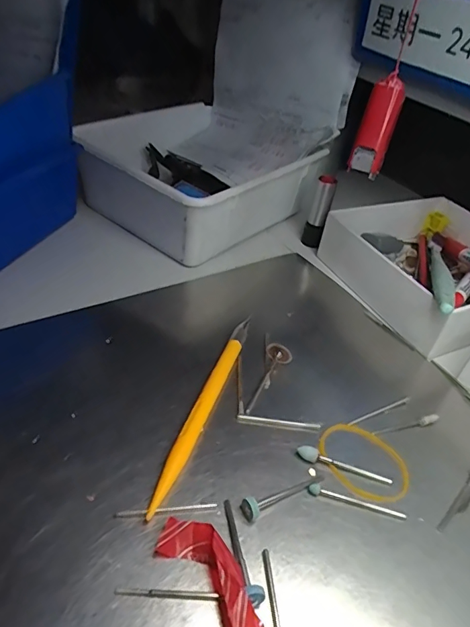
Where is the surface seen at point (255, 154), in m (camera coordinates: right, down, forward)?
(0.020, -0.152, 0.438)

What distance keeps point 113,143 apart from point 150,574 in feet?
1.107

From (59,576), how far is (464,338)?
0.878 ft

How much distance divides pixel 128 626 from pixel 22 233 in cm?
25.9

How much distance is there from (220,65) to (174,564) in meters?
0.439

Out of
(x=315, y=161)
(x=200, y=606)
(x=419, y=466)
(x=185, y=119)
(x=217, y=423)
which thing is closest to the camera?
(x=200, y=606)

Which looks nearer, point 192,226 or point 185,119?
point 192,226

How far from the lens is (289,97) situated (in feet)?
1.333

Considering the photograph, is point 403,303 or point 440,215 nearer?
point 403,303

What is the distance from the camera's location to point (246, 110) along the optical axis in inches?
17.68

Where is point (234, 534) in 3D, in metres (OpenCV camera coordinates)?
(0.000, 0.094, 0.195)

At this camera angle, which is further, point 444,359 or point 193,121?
point 193,121

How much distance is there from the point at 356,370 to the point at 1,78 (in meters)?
0.325

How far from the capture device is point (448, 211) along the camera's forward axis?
41.7 centimetres

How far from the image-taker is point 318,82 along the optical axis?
38.8 centimetres

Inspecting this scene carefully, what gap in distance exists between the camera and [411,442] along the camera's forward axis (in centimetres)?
30.4

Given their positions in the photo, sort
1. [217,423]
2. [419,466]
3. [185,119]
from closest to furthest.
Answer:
[217,423] < [419,466] < [185,119]

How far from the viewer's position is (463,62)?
27.6 centimetres

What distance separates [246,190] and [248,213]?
0.097 ft

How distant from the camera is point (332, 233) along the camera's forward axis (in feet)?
1.211

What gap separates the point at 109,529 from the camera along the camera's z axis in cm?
19.0

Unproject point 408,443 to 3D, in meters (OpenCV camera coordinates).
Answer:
(0.115, 0.086, 0.304)

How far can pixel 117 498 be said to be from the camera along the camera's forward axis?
201 millimetres
